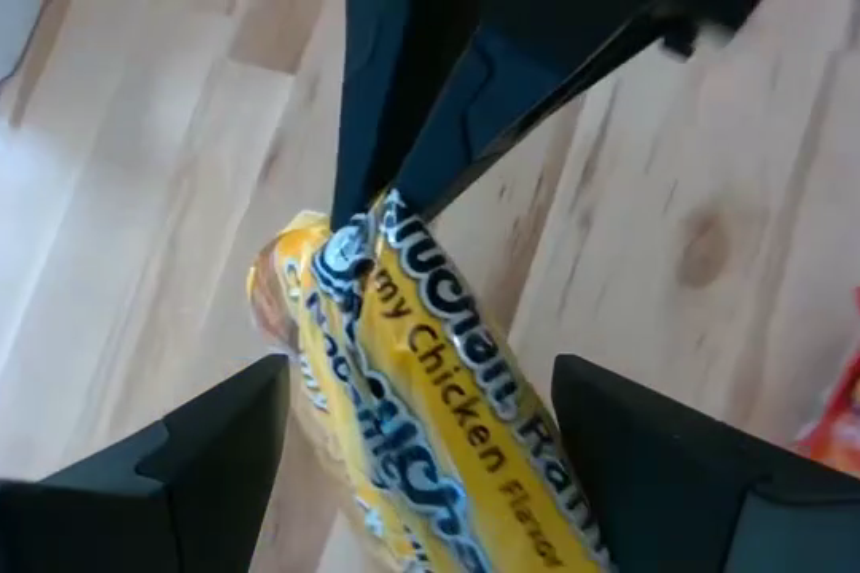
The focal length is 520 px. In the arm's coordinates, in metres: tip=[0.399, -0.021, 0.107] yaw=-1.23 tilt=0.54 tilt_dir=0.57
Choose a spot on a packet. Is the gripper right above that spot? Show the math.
Packet: at (424, 374)
Where the gripper would land: (428, 380)
Gap right in the image: about 0.000 m
Gap up in the image: about 0.001 m
Image right, in the arm's axes = (cos(yaw), sin(yaw)) = (cos(-1.23), sin(-1.23)) = (0.334, -0.942)
Image up, in the arm's axes = (-sin(yaw), cos(yaw)) = (0.942, 0.334)
Move = gap right * image right + gap up * image up = 0.000 * (0.334, -0.942) + 0.001 * (0.942, 0.334) = (0.001, 0.000) m
New position = tip + move = (0.399, -0.021) + (0.001, 0.000) = (0.400, -0.021) m
Distance to move = sqrt(0.001^2 + 0.000^2) = 0.001 m
Lined up (within 0.02 m)? 0.001 < 0.02, so yes
